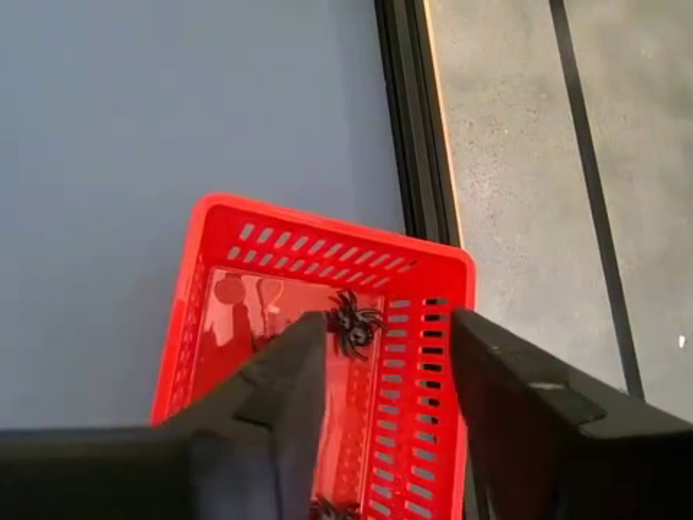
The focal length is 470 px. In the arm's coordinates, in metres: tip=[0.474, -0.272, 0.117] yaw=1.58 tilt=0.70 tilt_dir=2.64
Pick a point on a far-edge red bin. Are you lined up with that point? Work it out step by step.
Far-edge red bin: at (329, 228)
Spot straight below the gripper: (267, 355)
Gap right in the image ≈ 0.006 m
Gap up in the image ≈ 0.044 m
Image right, in the arm's axes = (cos(yaw), sin(yaw)) = (cos(1.58), sin(1.58)) = (-0.009, 1.000)
Image up, in the arm's axes = (-sin(yaw), cos(yaw)) = (-1.000, -0.009)
Move = gap right × image right + gap up × image up = 0.006 × (-0.009, 1.000) + 0.044 × (-1.000, -0.009) = (-0.044, 0.006) m
Goal = tip + move = (0.474, -0.272) + (-0.044, 0.006) = (0.430, -0.266) m
Length of the move = √((-0.044)² + 0.006²) = 0.044 m
Lined up (within 0.02 m)? 0.044 ≥ 0.02, so no
